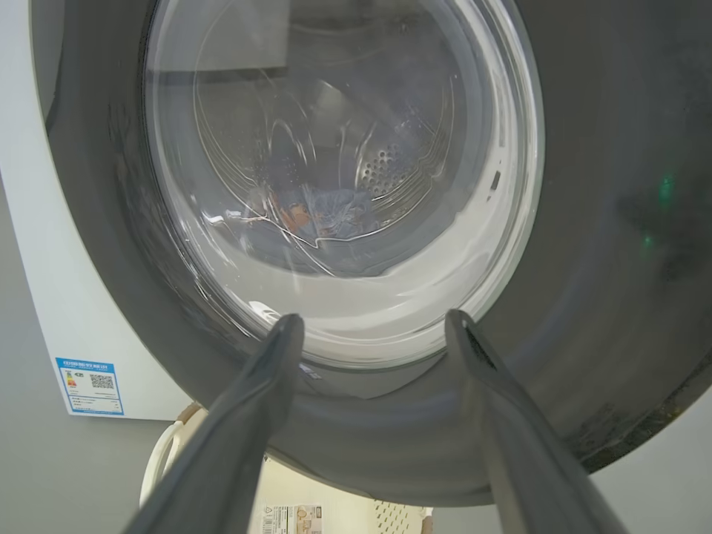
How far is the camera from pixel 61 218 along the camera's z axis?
333mm

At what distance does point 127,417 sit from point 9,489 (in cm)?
13.0

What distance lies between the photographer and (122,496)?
431mm

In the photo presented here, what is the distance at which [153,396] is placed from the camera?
18.25 inches

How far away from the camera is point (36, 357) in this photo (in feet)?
1.725

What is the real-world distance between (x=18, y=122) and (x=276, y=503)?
48.0cm

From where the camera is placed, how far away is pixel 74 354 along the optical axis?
0.419 meters

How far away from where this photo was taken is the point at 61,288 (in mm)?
374

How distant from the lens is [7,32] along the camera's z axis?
250mm

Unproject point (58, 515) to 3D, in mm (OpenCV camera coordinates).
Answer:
(-323, 270, 402)

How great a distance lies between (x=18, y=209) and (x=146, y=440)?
31.6 cm

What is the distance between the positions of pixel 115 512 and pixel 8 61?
453 millimetres

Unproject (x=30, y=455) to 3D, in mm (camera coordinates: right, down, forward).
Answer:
(-383, 222, 439)

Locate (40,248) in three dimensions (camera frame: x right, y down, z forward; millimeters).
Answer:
(-292, -17, 347)

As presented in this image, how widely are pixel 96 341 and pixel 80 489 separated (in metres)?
0.176

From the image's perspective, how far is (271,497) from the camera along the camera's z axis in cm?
47.2

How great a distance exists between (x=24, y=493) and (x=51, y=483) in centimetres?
2.6

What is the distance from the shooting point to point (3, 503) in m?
0.397
